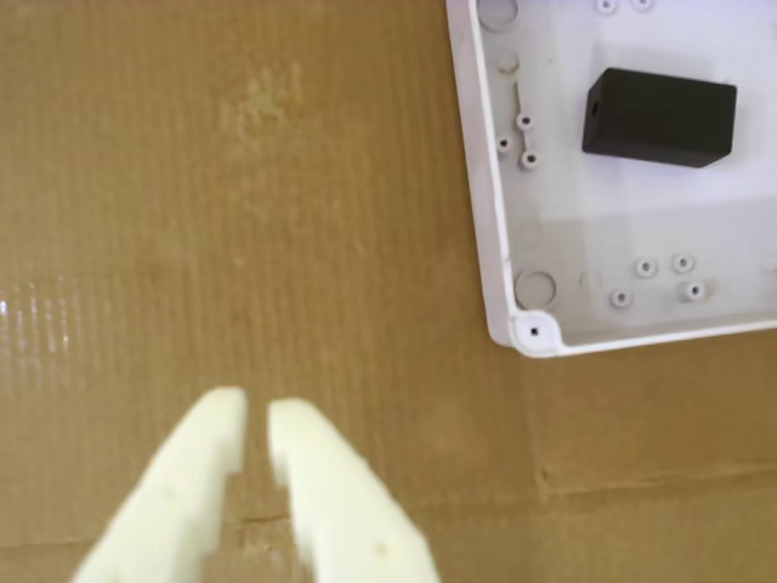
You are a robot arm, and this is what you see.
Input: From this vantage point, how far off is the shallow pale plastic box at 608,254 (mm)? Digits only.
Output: 299
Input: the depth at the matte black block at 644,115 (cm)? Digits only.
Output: 28.9
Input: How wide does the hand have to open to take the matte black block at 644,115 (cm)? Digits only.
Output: 2.4
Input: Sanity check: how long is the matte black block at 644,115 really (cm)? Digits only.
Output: 4.0
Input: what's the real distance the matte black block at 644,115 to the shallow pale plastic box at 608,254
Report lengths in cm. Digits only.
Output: 4.0
